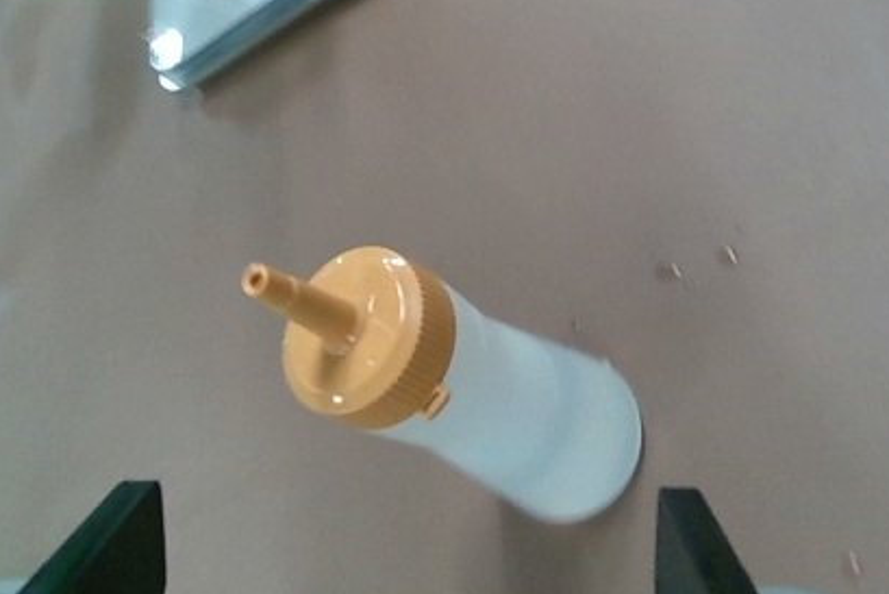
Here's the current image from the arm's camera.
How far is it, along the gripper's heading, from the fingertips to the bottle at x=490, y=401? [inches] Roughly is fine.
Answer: About 4in, forward only.
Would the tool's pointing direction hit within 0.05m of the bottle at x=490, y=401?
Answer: yes
